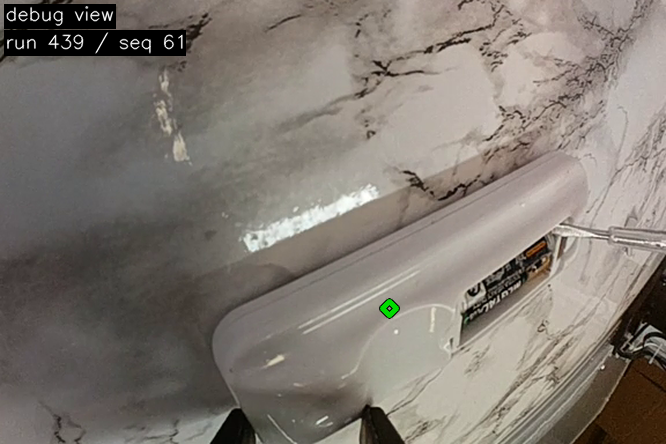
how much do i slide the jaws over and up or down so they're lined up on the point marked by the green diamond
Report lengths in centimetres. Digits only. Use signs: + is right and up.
(1.7, 3.7)
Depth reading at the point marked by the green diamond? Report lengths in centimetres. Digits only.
8.1
